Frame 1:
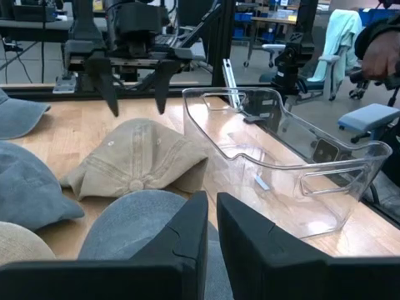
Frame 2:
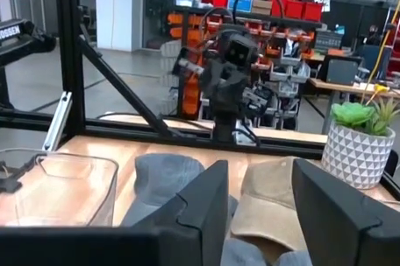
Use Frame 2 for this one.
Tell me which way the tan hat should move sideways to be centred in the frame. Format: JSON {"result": "left"}
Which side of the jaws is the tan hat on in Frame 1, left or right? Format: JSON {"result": "left"}
